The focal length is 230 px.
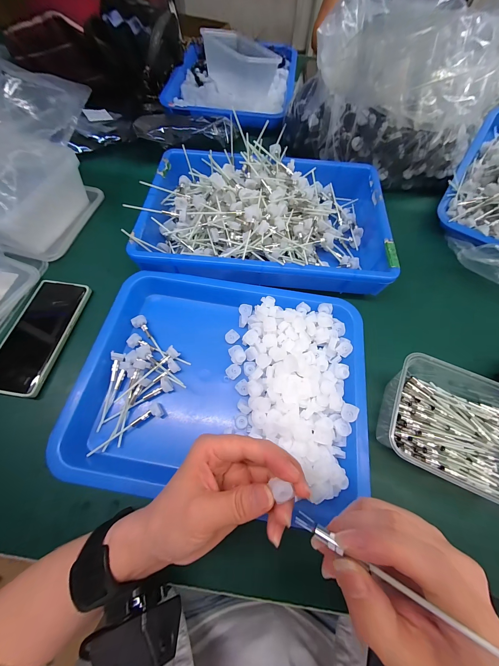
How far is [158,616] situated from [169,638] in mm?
15

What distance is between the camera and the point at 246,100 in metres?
0.530

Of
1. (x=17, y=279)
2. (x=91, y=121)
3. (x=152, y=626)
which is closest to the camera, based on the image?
(x=152, y=626)

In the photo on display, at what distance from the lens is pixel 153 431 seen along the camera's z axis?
27.7 cm

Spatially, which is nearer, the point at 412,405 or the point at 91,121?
the point at 412,405

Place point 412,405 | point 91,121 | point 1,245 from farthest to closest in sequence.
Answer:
point 91,121 > point 1,245 > point 412,405

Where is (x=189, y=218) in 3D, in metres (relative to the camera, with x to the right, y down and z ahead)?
(-0.096, -0.183, 0.374)

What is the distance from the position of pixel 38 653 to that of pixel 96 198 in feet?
1.813

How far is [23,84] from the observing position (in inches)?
12.59

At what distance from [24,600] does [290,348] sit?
310 mm

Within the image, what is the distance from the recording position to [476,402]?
274 millimetres

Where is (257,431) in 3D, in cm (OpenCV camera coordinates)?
(0.9, 11.0, 26.0)

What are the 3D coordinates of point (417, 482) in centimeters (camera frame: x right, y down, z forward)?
(19.3, 17.1, 26.7)

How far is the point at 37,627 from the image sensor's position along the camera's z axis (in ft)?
0.567

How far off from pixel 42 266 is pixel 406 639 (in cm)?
52.8

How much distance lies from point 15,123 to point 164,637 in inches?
22.16

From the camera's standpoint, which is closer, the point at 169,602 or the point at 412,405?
the point at 169,602

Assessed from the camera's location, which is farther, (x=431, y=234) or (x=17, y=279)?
(x=431, y=234)

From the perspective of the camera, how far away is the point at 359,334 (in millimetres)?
303

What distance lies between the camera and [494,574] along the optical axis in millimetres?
237

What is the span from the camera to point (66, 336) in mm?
313

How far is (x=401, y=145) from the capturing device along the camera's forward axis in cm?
39.8

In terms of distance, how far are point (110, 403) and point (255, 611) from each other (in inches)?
12.75
